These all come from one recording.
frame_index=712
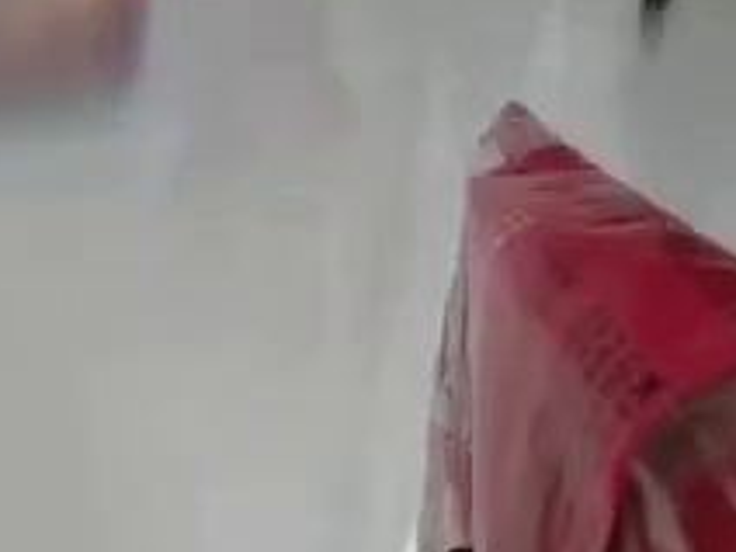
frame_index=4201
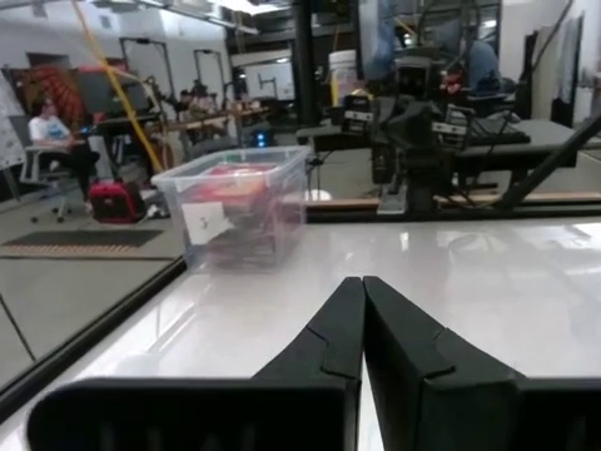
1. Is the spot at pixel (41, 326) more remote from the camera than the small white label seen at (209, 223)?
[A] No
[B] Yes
[B]
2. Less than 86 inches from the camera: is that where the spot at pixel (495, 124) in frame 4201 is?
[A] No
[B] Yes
[B]
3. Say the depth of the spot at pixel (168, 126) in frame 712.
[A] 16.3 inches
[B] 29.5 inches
[A]
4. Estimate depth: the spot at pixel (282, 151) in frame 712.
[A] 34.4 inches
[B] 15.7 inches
[B]
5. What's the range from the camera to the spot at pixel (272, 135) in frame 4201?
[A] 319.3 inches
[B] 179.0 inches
[B]
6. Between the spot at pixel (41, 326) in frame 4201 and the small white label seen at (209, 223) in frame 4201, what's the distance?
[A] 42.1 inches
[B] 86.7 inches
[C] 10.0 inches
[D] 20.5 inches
[B]
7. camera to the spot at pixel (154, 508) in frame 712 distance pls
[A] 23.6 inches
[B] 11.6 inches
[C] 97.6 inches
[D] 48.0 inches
[B]
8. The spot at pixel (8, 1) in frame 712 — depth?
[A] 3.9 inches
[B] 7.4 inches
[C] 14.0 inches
[C]
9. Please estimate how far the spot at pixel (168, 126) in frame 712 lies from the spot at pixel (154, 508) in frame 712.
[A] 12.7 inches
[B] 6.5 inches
[B]
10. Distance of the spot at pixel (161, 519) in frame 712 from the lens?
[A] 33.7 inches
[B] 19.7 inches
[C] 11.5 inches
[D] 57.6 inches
[C]
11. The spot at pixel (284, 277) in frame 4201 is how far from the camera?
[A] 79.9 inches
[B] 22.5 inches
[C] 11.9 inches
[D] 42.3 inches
[B]
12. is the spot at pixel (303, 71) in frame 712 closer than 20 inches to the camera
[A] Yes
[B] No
[A]
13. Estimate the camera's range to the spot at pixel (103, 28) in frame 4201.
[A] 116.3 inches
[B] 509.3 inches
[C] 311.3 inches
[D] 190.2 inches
[D]
